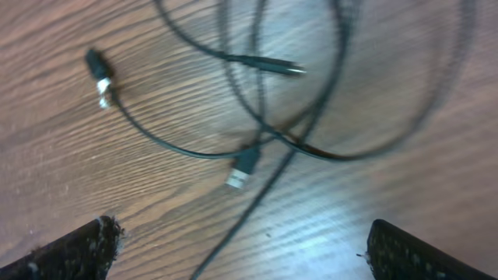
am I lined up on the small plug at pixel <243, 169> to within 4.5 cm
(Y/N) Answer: Y
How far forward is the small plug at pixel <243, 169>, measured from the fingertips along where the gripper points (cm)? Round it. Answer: 8 cm along the approach axis.
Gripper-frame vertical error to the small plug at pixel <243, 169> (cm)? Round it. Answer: Move the gripper 2 cm down.
